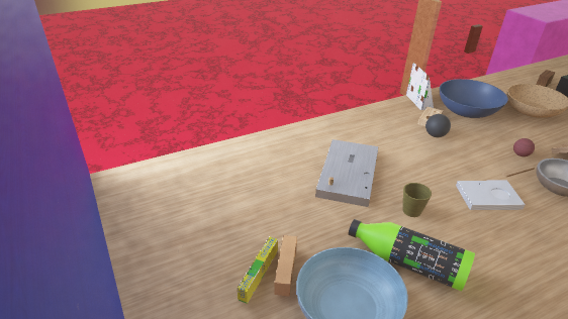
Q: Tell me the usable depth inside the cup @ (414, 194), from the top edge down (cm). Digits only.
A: 4.8
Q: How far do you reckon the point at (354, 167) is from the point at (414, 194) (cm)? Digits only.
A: 13.9
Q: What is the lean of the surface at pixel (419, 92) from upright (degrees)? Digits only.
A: 1
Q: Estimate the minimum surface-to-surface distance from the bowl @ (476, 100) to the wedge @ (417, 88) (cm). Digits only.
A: 2.1
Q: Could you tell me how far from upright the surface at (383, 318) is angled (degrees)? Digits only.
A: 62
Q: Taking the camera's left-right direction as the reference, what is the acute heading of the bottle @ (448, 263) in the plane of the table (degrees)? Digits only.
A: 29
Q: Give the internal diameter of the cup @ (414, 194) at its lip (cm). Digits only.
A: 4.7
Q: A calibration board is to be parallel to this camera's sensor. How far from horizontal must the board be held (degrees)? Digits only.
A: 54
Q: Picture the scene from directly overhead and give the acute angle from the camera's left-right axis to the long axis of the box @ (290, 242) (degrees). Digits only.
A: 82
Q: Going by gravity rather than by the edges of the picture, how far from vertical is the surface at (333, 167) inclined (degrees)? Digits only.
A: 90
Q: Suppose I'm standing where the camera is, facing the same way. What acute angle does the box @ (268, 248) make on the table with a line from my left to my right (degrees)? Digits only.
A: 67
